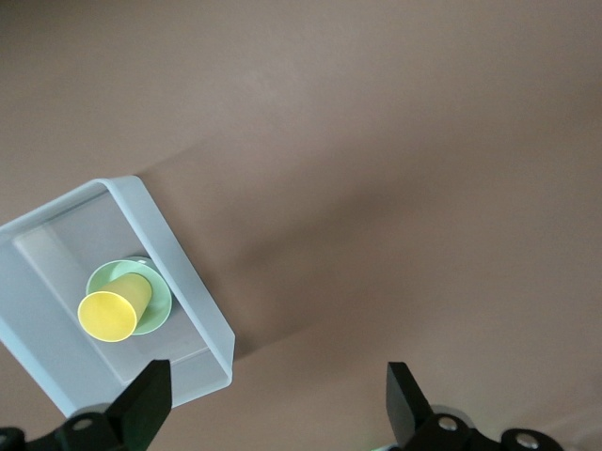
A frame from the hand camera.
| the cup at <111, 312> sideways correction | 24 centimeters to the left |
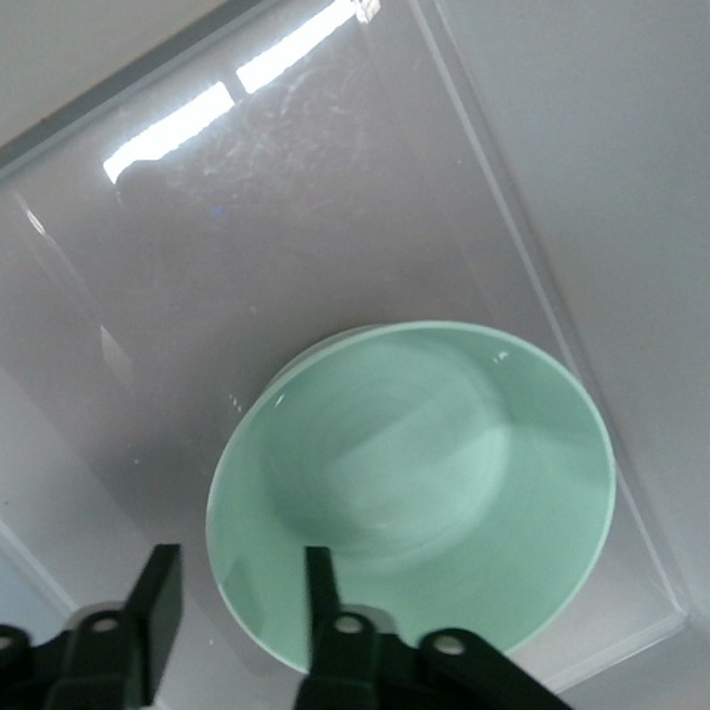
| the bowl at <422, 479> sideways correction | 6 centimeters to the right |
